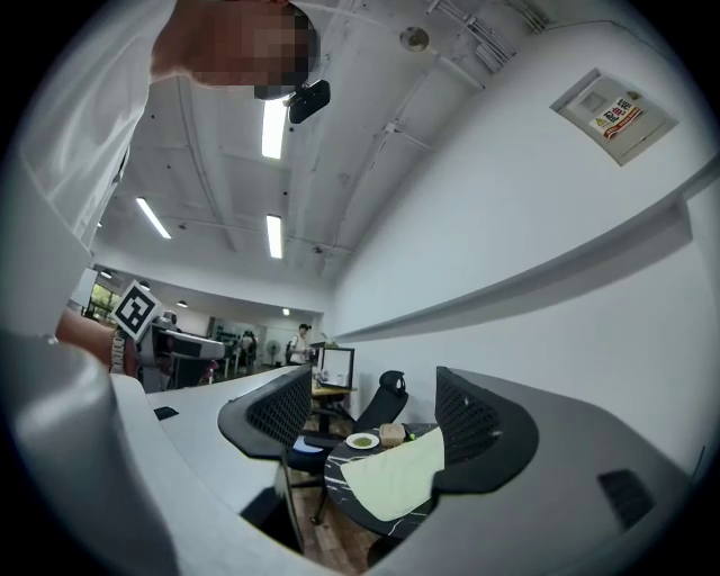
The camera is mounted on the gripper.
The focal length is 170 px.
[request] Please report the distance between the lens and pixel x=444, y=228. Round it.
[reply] 113 cm.
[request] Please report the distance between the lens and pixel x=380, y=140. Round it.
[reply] 145 cm.
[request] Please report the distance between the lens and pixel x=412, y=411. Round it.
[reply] 127 cm.
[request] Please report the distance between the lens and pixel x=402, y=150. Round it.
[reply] 151 cm.
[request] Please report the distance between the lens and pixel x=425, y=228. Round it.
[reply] 134 cm.
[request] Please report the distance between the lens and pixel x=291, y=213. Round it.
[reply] 263 cm.
